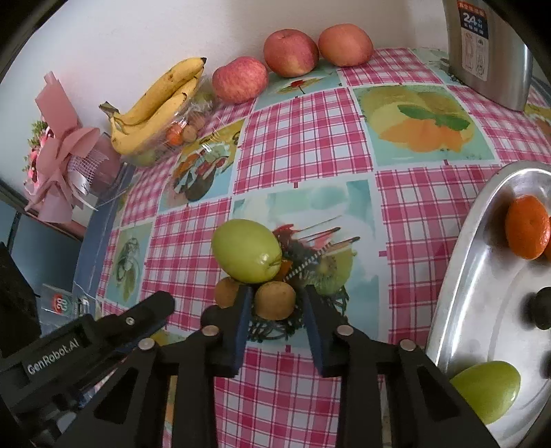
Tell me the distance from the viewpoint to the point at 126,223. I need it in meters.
about 0.282 m

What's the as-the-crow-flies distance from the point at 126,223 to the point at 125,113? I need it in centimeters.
about 19.4 cm

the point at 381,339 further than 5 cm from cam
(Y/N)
Y

